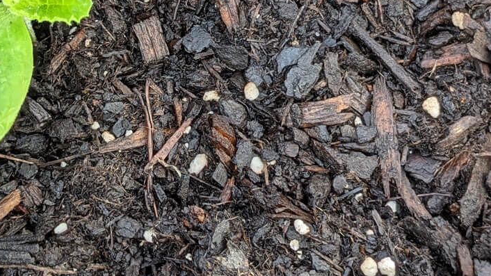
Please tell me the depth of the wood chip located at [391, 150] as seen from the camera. 171 millimeters
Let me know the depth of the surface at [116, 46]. 178 millimeters
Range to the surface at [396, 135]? 172 millimeters
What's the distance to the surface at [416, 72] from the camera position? 176 millimeters
